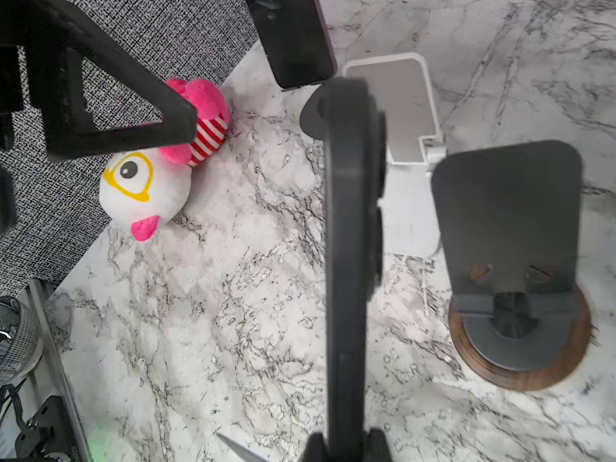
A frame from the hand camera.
Prompt: Looking at this photo, would you say the point at (435, 189) is nearer to the camera than the point at (569, 53)? Write 1 for yes and 0 for no.
Response: 1

Prompt: How far from the camera would you say the point at (370, 130) is?
Response: The depth of the point at (370, 130) is 2.5 inches.

Prompt: Determine whether the point at (125, 32) or the point at (390, 370) is closer to the camera.
Response: In this photo, of the point at (125, 32) and the point at (390, 370), the one closer to the camera is the point at (390, 370).

Prompt: Estimate the distance from the camera to the point at (22, 451).
Response: Seen from the camera, the point at (22, 451) lies at a depth of 18.6 inches.

Prompt: What's the depth of the point at (460, 140) in this frame?
Response: The point at (460, 140) appears at a camera distance of 14.0 inches.

Prompt: What's the 3D distance the point at (460, 140) to the point at (569, 53)?
Response: The estimated distance from the point at (569, 53) to the point at (460, 140) is 4.6 inches.

